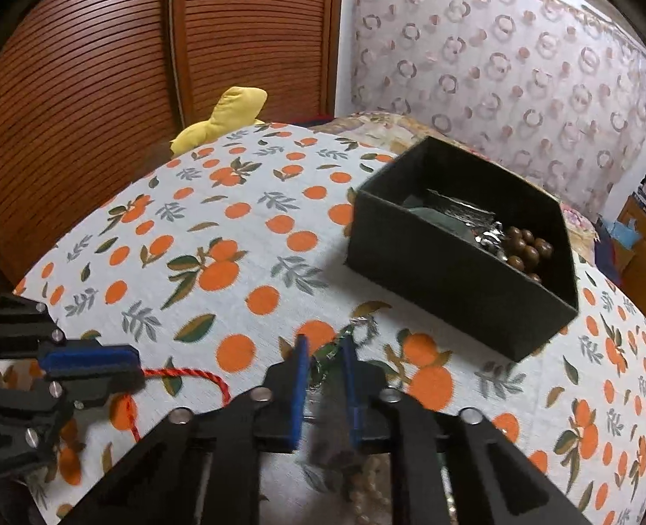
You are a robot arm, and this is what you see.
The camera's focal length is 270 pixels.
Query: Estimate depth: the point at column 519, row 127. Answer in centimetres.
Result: 127.3 cm.
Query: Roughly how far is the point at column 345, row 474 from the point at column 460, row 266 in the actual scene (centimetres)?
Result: My estimate is 10.7 cm.
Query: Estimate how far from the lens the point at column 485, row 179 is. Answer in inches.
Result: 7.1 in from the camera.
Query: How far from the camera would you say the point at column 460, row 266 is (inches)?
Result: Somewhere near 4.4 in.
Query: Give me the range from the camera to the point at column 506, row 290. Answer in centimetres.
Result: 10.0 cm from the camera.
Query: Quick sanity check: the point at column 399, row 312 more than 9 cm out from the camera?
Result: yes
